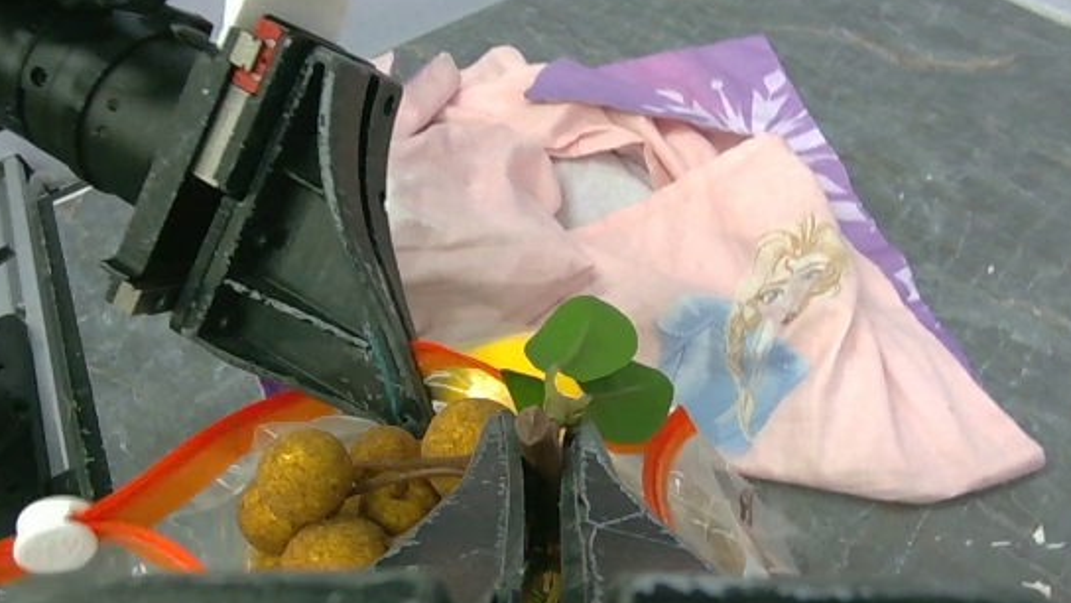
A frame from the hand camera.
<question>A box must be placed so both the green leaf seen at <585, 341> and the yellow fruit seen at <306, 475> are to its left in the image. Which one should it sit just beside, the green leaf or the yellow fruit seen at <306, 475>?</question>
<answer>the green leaf</answer>
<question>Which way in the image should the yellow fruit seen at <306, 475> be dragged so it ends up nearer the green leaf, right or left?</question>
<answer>right</answer>
